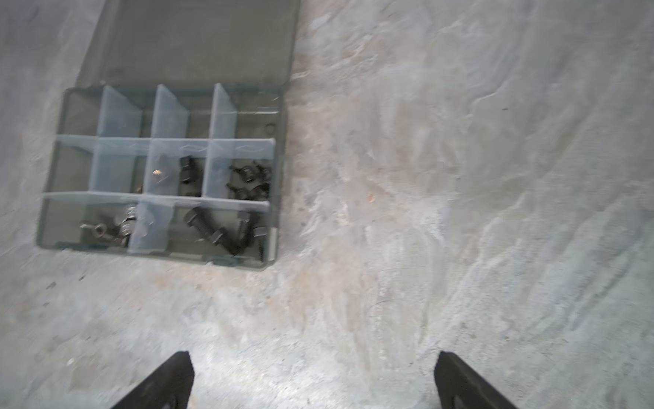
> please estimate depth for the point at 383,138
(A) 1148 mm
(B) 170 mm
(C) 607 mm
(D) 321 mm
D
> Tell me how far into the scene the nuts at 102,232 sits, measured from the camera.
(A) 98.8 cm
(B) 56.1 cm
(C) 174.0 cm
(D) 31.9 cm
D
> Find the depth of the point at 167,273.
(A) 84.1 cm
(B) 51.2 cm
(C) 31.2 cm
C
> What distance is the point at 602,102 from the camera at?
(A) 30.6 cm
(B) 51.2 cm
A
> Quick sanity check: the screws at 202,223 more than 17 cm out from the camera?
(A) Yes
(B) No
A
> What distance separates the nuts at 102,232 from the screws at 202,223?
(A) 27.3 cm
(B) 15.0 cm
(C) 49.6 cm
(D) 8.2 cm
B
